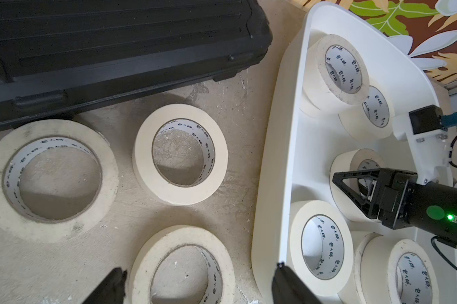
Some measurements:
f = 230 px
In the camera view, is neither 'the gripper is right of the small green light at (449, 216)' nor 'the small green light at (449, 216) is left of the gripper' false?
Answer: no
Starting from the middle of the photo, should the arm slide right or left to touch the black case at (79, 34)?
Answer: left
